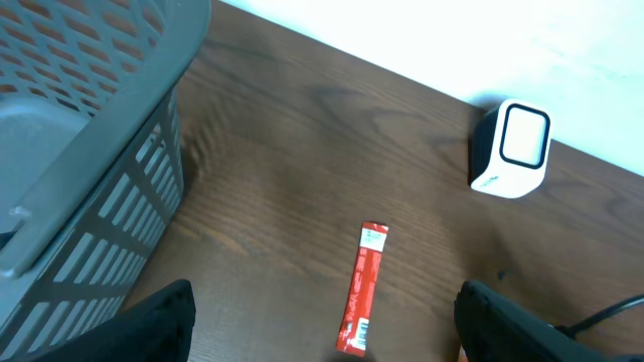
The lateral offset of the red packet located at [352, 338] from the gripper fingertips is 1.3 inches right.
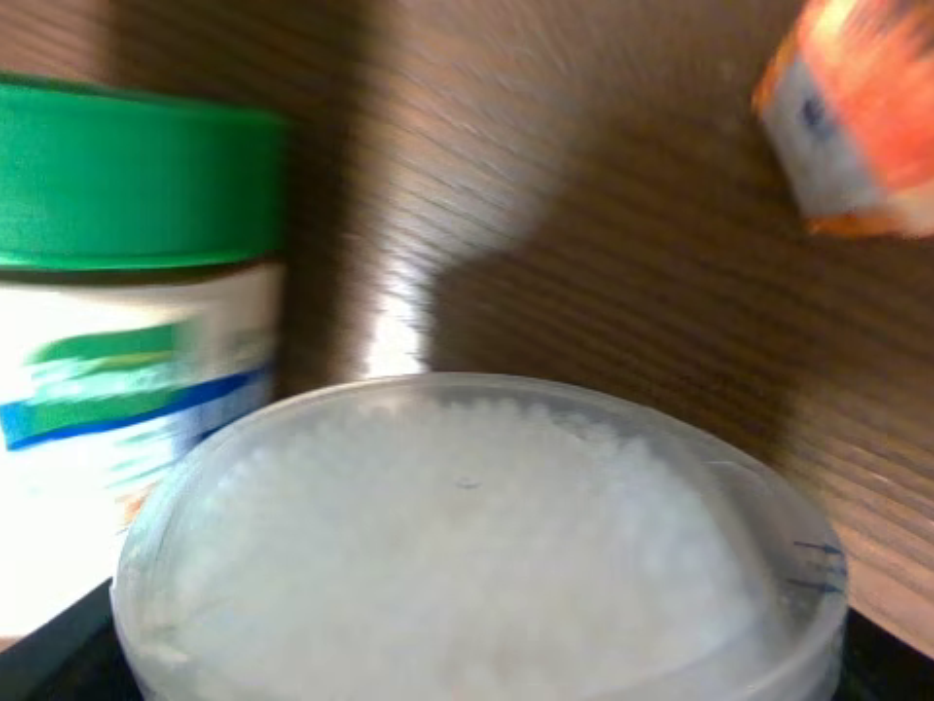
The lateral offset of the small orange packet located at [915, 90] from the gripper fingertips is 1.6 inches right.
